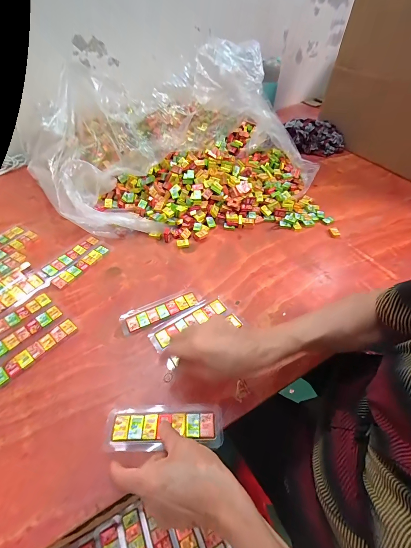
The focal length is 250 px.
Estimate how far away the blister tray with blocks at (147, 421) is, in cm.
30.8
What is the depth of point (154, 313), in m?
0.416
